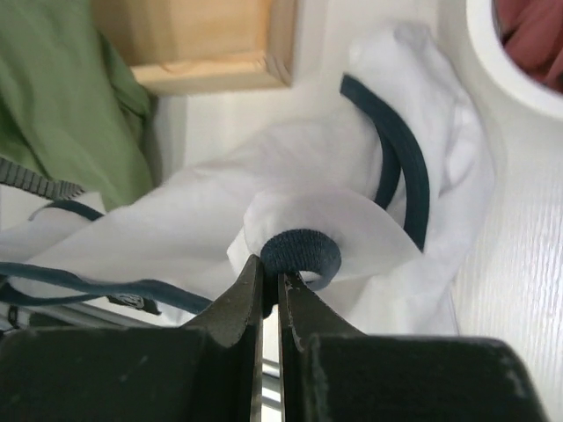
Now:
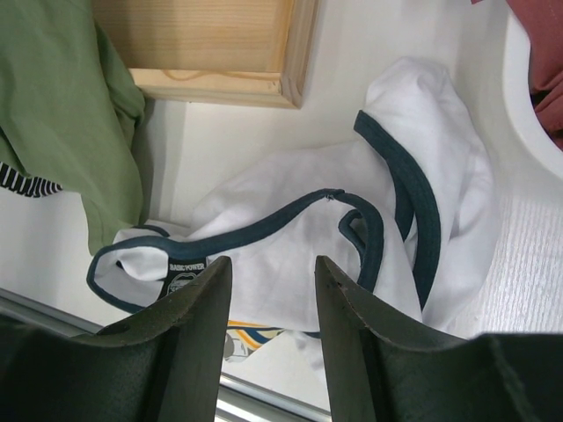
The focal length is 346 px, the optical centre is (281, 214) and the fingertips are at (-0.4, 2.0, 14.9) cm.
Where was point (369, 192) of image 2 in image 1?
[356, 151]
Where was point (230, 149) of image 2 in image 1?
[229, 134]
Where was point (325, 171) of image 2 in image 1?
[312, 135]
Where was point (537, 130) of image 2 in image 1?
[510, 68]
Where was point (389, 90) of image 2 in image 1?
[369, 48]
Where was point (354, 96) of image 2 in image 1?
[340, 64]
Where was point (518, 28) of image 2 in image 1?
out of view
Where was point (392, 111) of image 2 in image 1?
[373, 68]
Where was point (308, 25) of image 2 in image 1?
[290, 3]
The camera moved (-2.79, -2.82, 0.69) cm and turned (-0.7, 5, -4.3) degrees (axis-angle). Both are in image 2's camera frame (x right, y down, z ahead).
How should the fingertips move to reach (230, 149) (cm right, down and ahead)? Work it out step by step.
Match in image 1: (229, 134)
Lens distortion: small
With the camera's turn undone = (229, 134) rotated by (0.7, -5, 4.3) degrees = (204, 123)
Shift in x = 204 − 230 = -26 px
Pixels from centre = 204 − 281 = -77 px
Depth = (focal length × move right − pixels from centre × move ahead) / shift = (346 × (-2.79) − (-77) × 0.69) / (-26) = (-965.34 − (-53.13)) / (-26) = -912.21 / (-26) = 35.1 cm
Right of the camera = (x − centre x) × depth / focal length = (230 − 281) × 35.1 / 346 = -5.2 cm
Down from the camera = (y − centre y) × depth / focal length = (149 − 214) × 35.1 / 346 = -6.6 cm
Offset = (right, down, depth) − fingertips = (-5.2, -6.6, 35.1) − (-0.4, 2.0, 14.9) = (-4.8, -8.6, 20.2) cm
If I closed now, would that point be between the fingertips? no
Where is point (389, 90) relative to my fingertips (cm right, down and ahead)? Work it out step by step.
Match in image 1: (369, 48)
Lens distortion: small
With the camera's turn undone = (369, 48) rotated by (0.7, -5, 4.3) degrees = (350, 52)
Shift in x = 350 − 389 = -39 px
Pixels from centre = 350 − 281 = 69 px
Depth = (focal length × move right − pixels from centre × move ahead) / shift = (346 × (-2.79) − 69 × 0.69) / (-39) = (-965.34 − 47.61) / (-39) = -1012.95 / (-39) = 26.0 cm
Right of the camera = (x − centre x) × depth / focal length = (389 − 281) × 26.0 / 346 = 8.1 cm
Down from the camera = (y − centre y) × depth / focal length = (90 − 214) × 26.0 / 346 = -9.3 cm
Offset = (right, down, depth) − fingertips = (8.1, -9.3, 26.0) − (-0.4, 2.0, 14.9) = (8.5, -11.3, 11.1) cm
If I closed now, would that point be between the fingertips? no
